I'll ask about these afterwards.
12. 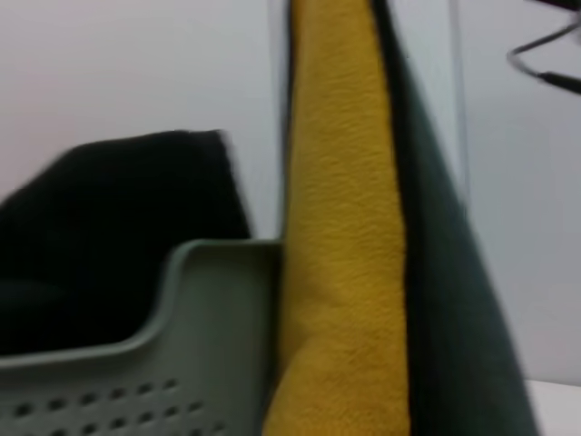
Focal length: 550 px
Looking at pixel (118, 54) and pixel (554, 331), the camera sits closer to pixel (118, 54).
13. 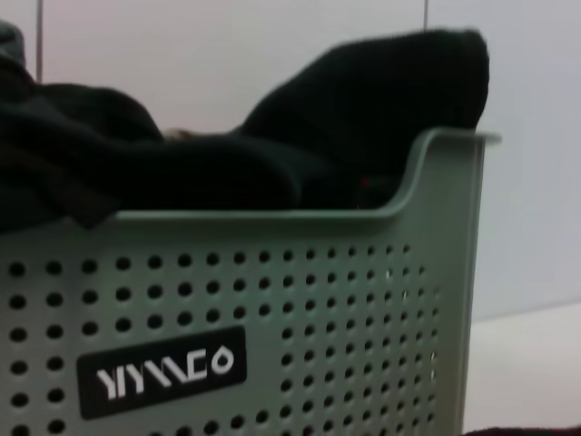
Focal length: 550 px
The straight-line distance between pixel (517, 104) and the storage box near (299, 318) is 58.2 centimeters.
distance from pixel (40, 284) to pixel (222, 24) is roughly 34.9 centimeters
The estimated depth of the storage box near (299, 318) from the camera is 21.3 centimeters.
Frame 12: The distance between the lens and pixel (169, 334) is 20.0 centimeters.
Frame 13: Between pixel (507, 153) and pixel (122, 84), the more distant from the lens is pixel (507, 153).
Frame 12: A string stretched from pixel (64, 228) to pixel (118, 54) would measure 32.1 centimeters.
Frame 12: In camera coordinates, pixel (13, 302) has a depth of 16.9 centimeters.
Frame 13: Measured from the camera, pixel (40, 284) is 16.8 centimeters away.
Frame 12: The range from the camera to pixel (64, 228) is 19.4 centimeters.
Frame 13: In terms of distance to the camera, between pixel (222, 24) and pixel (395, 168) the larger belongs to pixel (222, 24).
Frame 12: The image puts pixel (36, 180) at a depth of 19.8 centimeters.
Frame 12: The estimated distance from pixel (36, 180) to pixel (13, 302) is 4.9 centimeters.
